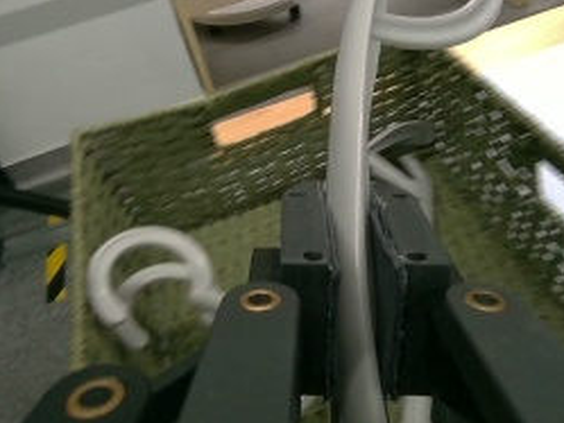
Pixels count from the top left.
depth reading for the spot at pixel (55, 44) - 1261 millimetres
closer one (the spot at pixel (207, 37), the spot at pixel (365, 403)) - the spot at pixel (365, 403)
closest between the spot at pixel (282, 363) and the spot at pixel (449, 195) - the spot at pixel (282, 363)
